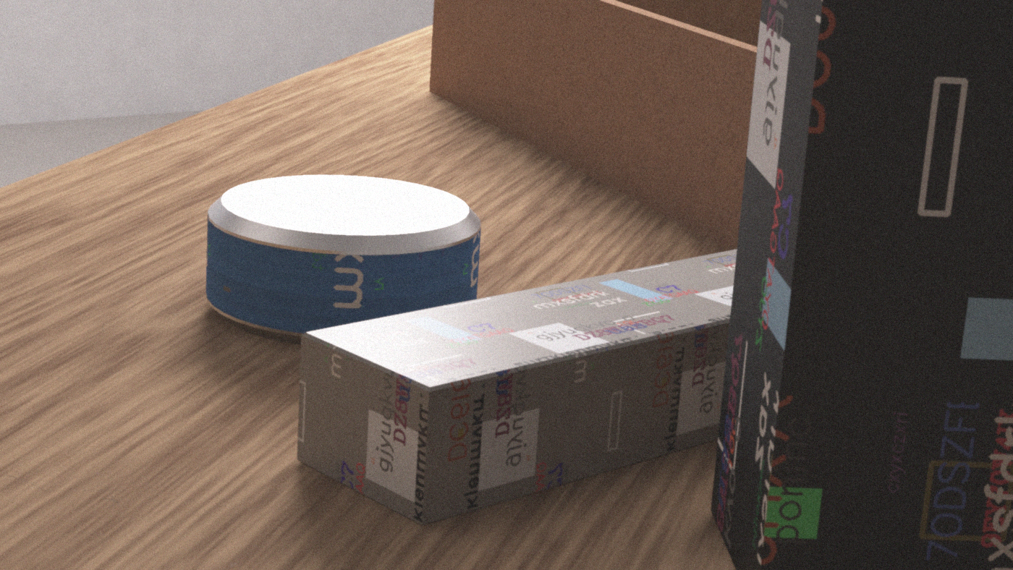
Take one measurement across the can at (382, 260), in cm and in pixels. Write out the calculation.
Real size ≈ 8.3 cm
Edges: (206, 260), (478, 260)
Size in pixels = 478 − 206 = 272 px
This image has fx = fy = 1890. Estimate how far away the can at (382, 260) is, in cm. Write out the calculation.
Distance = focal length × real size / size in pixels = 1890 × 8.3 / 272 = 57.7 cm
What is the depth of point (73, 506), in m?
0.437
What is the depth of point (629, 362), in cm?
47.3
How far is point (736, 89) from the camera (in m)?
0.692
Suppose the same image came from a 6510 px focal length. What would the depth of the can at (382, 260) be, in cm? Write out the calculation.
Distance = focal length × real size / size in pixels = 6510 × 8.3 / 272 = 198.7 cm
